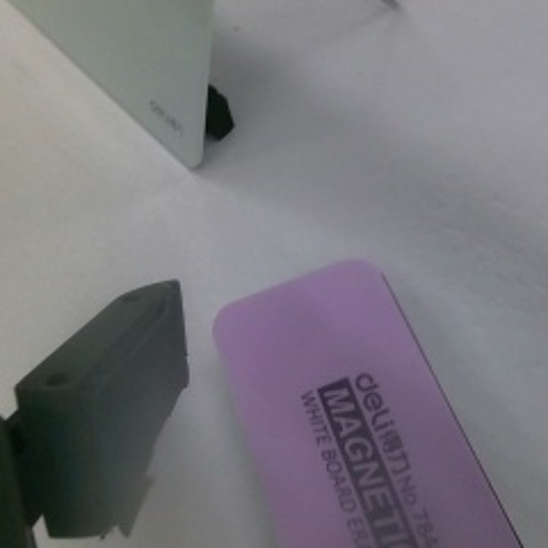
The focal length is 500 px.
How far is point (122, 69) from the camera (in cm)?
20.0
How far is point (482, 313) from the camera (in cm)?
16.5
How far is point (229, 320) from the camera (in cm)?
13.6
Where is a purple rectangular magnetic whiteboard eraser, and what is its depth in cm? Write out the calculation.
Position in the image: (373, 478)
Edges: (258, 469), (443, 399)
Apparent size = √((443 − 258)² + (469 − 399)²) = 198 px
True size ≈ 4.9 cm
Distance from the camera = focal length × true size / apparent size = 500 × 4.9 / 198 = 12.4 cm
